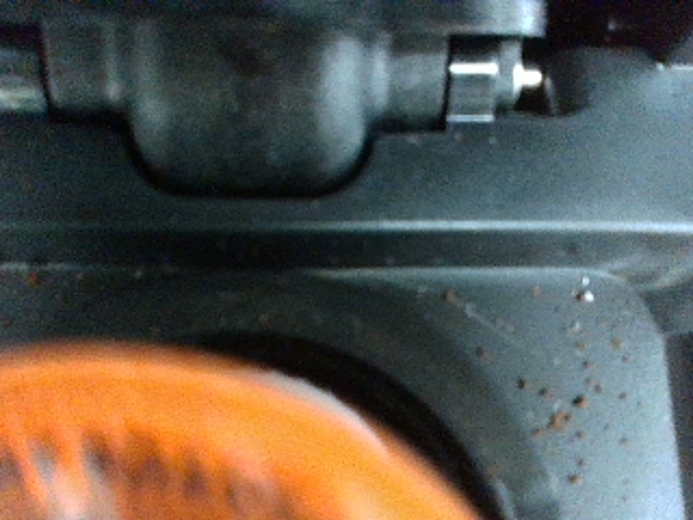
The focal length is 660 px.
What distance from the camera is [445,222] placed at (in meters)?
0.063

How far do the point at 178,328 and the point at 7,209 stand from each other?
19 mm

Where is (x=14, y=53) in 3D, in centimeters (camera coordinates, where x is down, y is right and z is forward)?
(-1.9, -3.2, 6.1)

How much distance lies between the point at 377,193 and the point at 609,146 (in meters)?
0.024

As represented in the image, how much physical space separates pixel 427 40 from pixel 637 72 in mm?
23

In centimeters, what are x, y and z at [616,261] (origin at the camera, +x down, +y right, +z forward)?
(0.0, 2.7, 7.0)

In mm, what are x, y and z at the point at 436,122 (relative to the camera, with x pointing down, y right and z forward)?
(-13, 8, 65)

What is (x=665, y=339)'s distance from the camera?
70mm

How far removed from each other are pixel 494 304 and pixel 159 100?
3.9cm

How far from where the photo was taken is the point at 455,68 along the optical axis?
0.212 feet

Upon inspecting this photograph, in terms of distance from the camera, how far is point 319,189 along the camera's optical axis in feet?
0.206

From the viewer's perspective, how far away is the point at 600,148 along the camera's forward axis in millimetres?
66

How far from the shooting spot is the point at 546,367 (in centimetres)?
6.9

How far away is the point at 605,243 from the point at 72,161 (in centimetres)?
5.2

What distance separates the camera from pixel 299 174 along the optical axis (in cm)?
6.2

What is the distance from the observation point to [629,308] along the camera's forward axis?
7.1 centimetres

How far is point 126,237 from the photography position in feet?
0.205
